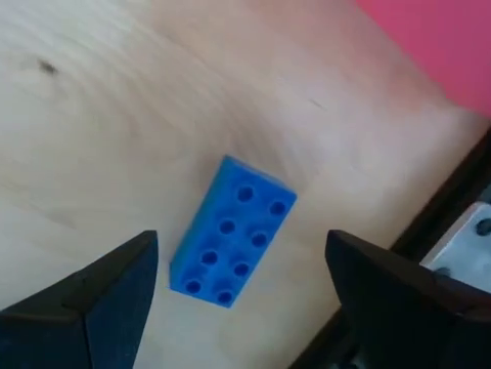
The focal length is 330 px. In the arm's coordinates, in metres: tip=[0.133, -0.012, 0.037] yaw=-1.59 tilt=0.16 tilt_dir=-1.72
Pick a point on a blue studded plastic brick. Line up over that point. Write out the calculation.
Blue studded plastic brick: pixel (248, 200)
Going straight down, the gripper lands at: (221, 198)
Offset right in the image: about 0.012 m
Offset up in the image: about -0.002 m
Image right, in the arm's axes = (cos(yaw), sin(yaw)) = (cos(-1.59), sin(-1.59)) = (-0.019, -1.000)
Image up, in the arm's axes = (-sin(yaw), cos(yaw)) = (1.000, -0.019)
Move = offset right * image right + offset up * image up = 0.012 * (-0.019, -1.000) + (-0.002) * (1.000, -0.019) = (-0.002, -0.012) m
Target = tip + move = (0.133, -0.012) + (-0.002, -0.012) = (0.131, -0.024) m
Length of the move = sqrt((-0.002)^2 + (-0.012)^2) = 0.012 m
Lined up before moving (within 0.02 m)? 0.012 < 0.02, so yes
